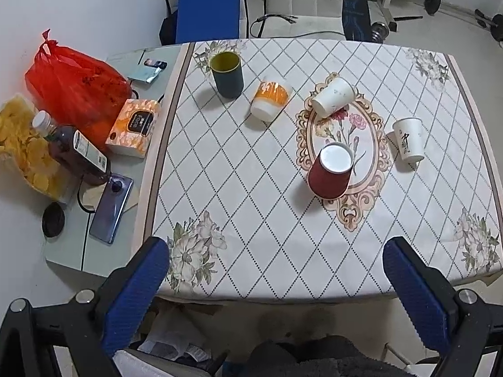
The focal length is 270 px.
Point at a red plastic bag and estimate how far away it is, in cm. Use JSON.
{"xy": [72, 82], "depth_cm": 47.9}
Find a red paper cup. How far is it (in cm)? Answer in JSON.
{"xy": [329, 172], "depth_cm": 45.3}
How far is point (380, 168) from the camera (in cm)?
56.4
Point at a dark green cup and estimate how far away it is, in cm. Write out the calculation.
Position in the image: (227, 74)
Edges: (213, 78), (242, 73)
Span in the image = √((242 − 213)² + (78 − 73)²) = 29 px
Physical span ≈ 6.5 cm
Depth = focal length × physical span ÷ span in the image = 270 × 6.5 ÷ 29 = 60.5 cm
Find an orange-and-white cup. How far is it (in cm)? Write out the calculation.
Position in the image: (270, 100)
Edges: (259, 119), (281, 77)
Span in the image = √((281 − 259)² + (119 − 77)²) = 47 px
Physical span ≈ 10.4 cm
Depth = focal length × physical span ÷ span in the image = 270 × 10.4 ÷ 47 = 59.7 cm
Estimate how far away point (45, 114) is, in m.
0.365
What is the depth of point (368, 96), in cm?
65.1
